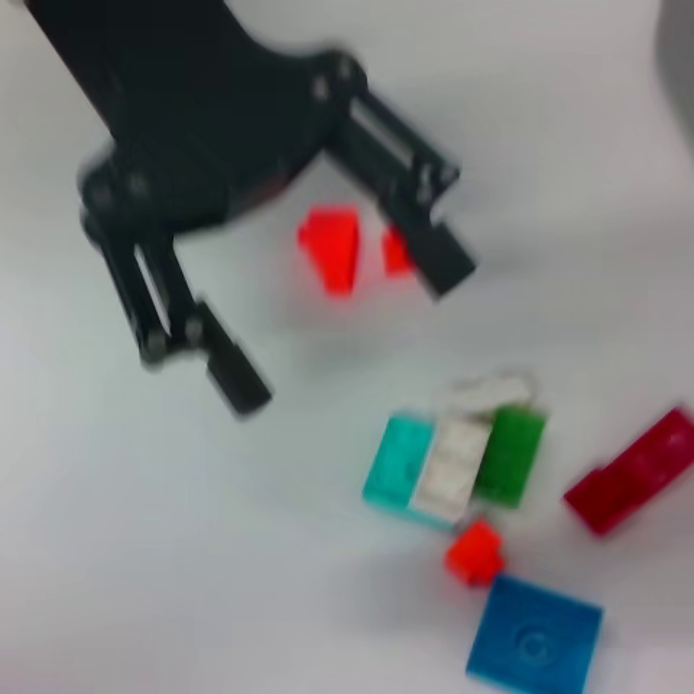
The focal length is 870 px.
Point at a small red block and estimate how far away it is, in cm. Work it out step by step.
Pixel: (328, 234)
Endpoints: (328, 208), (328, 292)
Size in the image = 292 - 208 = 84 px
Real size ≈ 3.1 cm
Depth = focal length * real size / size in the image = 870 * 3.1 / 84 = 32.1 cm
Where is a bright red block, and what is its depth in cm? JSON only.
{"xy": [615, 490], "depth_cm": 26.5}
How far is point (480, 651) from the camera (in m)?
0.254
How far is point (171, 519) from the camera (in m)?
0.302
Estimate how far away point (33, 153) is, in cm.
40.0
